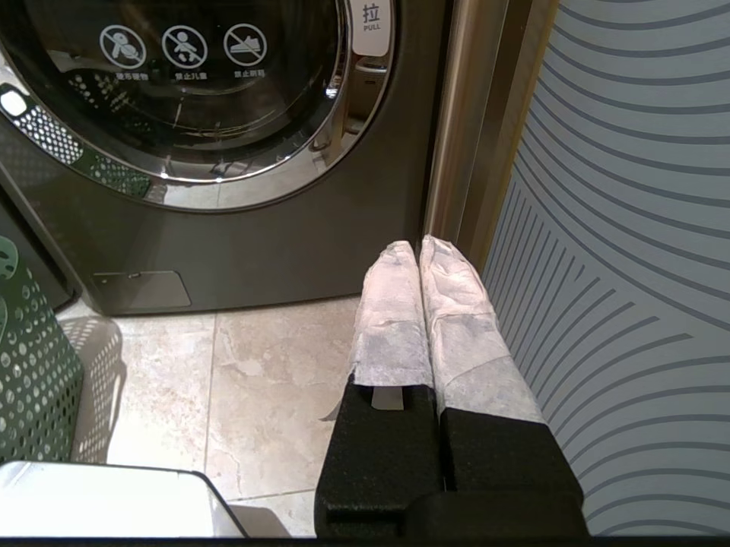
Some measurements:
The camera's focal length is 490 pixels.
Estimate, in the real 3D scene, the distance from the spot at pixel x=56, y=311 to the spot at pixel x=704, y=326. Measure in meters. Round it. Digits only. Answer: 1.16
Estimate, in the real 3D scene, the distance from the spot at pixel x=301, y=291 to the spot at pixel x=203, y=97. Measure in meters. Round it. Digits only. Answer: 0.45
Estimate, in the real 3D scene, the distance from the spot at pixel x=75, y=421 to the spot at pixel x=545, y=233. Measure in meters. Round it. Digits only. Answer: 0.88
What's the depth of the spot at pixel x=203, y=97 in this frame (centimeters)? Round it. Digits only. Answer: 68
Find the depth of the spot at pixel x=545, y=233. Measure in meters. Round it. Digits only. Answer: 0.33
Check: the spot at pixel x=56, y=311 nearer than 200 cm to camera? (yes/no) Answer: Yes
